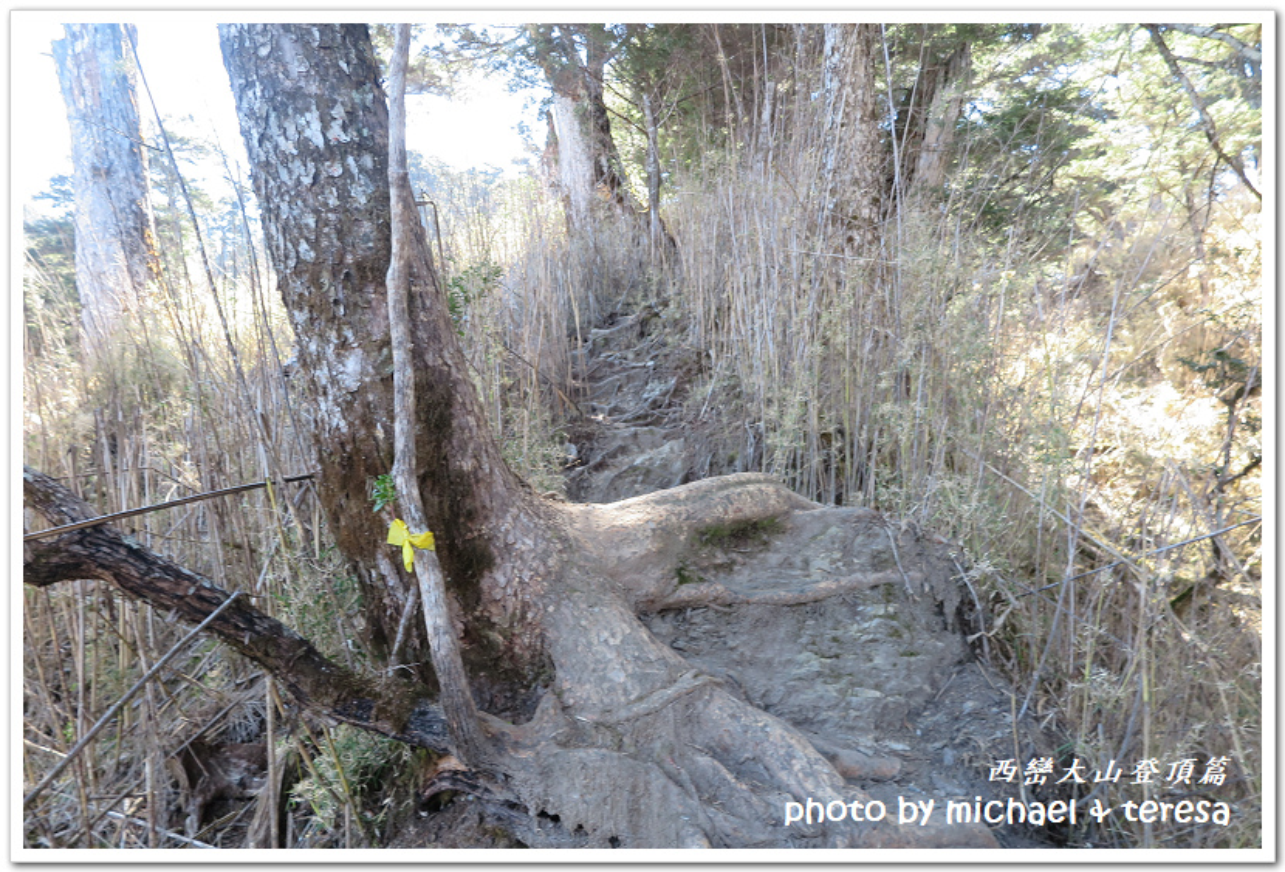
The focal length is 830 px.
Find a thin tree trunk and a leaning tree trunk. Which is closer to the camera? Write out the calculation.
Thin tree trunk: at (406, 428), depth ≈ 188.8 cm
Leaning tree trunk: at (519, 545), depth ≈ 217.8 cm
Compare the depths: 188.8 < 217.8
Closer to the camera: thin tree trunk
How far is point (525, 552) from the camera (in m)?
2.183
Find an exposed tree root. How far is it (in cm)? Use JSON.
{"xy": [669, 708], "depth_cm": 201.6}
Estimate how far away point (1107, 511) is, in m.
2.378
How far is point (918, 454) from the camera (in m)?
2.675
